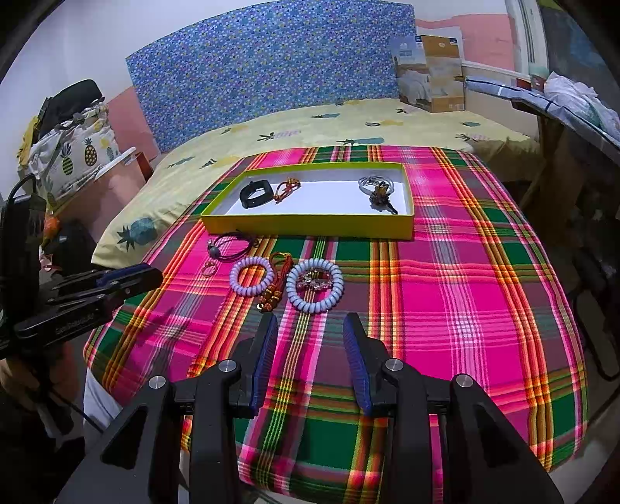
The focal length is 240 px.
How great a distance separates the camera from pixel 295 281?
222 mm

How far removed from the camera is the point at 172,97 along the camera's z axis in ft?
3.529

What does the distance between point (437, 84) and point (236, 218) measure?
4.782 feet

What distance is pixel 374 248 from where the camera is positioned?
25.4 cm

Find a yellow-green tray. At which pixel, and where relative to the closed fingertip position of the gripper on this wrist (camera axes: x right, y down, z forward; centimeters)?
(310, 229), offset (0.1, -7.2, 14.5)

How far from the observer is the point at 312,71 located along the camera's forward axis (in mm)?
1164

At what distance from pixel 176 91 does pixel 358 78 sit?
46.88 inches

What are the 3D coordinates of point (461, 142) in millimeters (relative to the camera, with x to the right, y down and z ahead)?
(559, -430, 661)

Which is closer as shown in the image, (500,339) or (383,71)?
(500,339)

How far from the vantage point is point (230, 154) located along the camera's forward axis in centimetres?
87.5

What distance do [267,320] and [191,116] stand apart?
1.629 m

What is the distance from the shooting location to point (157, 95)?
1026 millimetres

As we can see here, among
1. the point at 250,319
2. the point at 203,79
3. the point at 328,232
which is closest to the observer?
the point at 250,319

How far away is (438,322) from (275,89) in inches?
61.55

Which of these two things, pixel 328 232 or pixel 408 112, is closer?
pixel 328 232

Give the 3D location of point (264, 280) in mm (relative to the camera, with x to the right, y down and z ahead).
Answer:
(-45, 20, 237)

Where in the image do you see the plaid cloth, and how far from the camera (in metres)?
(465,279), 0.201 metres

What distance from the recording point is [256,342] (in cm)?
9.2

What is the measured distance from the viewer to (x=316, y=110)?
4.129ft
